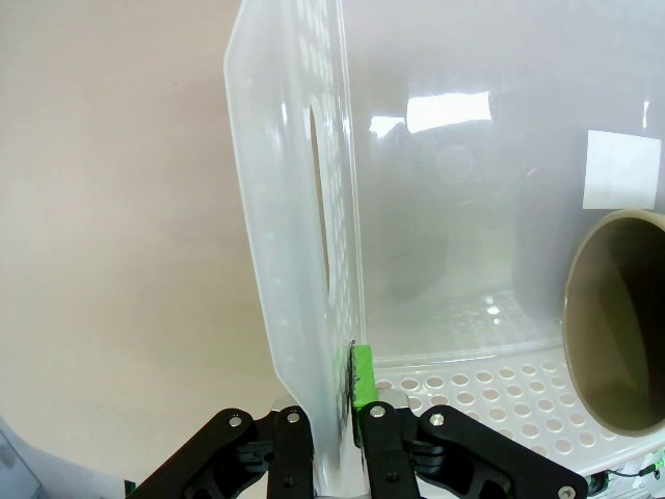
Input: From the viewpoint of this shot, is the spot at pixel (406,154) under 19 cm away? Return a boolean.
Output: true
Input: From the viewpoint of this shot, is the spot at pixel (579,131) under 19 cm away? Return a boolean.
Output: true
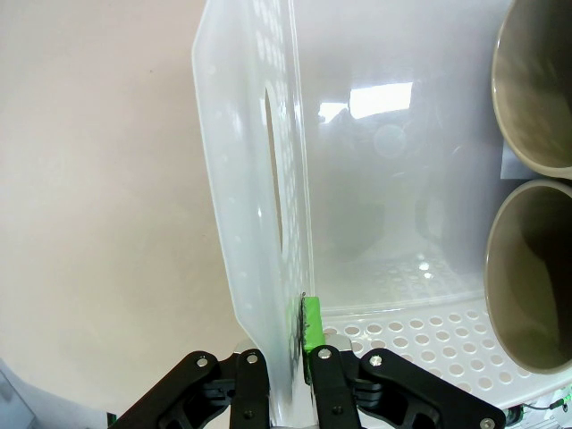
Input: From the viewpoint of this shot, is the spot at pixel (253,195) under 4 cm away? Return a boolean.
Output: false
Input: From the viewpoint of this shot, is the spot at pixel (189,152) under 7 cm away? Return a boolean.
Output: false
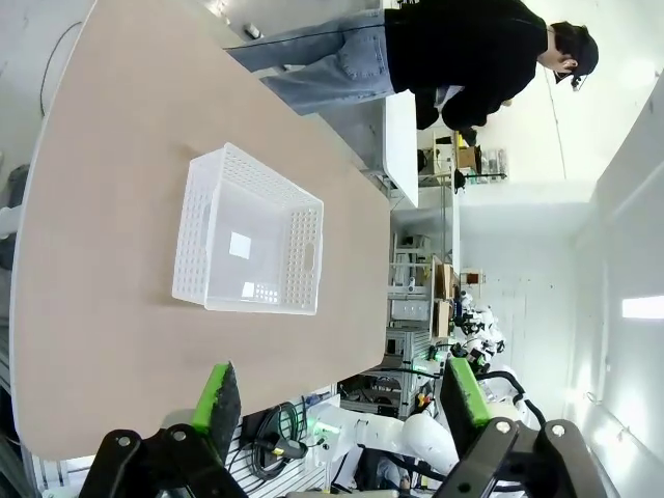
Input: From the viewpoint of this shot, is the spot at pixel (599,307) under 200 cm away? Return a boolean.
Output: false
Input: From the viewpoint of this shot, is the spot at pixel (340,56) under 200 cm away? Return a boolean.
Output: true
